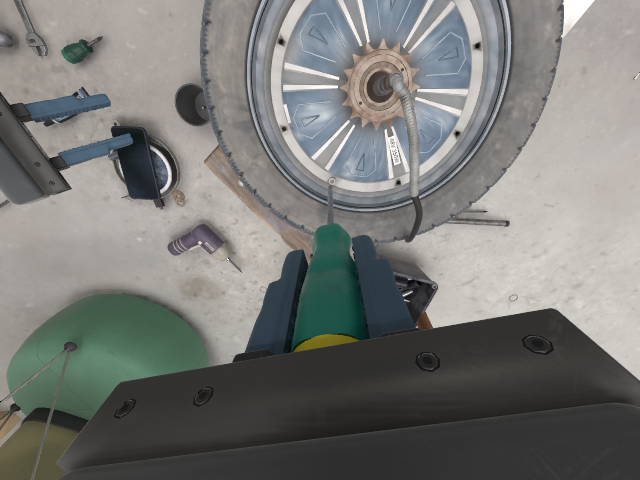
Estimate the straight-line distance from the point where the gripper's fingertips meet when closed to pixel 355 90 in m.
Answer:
0.185

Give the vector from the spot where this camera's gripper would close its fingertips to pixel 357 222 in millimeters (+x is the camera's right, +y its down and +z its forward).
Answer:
(42, -33, 193)

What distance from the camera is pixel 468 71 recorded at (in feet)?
0.903

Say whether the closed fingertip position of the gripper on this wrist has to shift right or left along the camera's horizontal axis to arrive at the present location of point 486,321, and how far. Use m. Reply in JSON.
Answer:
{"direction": "right", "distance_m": 0.030}

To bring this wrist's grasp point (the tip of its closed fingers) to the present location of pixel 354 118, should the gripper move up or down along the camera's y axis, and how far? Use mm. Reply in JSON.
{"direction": "up", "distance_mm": 140}

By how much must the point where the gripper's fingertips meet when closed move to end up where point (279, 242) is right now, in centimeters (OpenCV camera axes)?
(-12.3, -0.3, 61.3)

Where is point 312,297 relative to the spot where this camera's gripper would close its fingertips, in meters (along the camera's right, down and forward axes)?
(-0.009, 0.011, -0.053)

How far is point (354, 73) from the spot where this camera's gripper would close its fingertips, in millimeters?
193

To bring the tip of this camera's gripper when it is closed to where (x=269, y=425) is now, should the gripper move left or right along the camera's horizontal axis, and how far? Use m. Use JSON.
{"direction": "left", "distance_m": 0.016}

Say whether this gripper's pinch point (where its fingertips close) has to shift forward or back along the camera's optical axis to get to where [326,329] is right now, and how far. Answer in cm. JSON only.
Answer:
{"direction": "back", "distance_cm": 7.0}

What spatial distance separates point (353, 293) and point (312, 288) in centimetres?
1.6

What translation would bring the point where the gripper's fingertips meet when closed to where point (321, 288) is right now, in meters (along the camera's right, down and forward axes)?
(-0.006, 0.008, -0.049)

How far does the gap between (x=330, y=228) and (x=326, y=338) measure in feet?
0.295

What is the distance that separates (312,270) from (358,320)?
1.45 inches

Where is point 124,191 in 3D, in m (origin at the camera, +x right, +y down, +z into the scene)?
(-0.527, -0.131, 0.714)

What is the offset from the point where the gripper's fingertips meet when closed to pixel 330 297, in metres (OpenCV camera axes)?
(-0.003, 0.011, -0.056)

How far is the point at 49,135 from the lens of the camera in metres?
0.657

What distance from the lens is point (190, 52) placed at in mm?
573

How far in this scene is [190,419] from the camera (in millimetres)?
56

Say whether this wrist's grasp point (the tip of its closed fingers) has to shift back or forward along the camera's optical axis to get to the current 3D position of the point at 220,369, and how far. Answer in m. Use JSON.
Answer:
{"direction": "back", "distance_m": 0.085}
